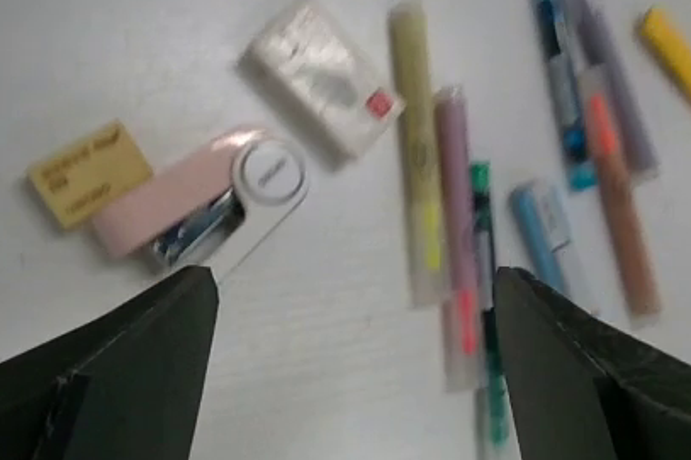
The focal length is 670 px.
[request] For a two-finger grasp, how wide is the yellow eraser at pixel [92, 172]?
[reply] 2.2 cm
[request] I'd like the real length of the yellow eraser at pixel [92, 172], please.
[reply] 3.2 cm
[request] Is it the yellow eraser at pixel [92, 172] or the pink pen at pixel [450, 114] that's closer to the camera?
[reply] the yellow eraser
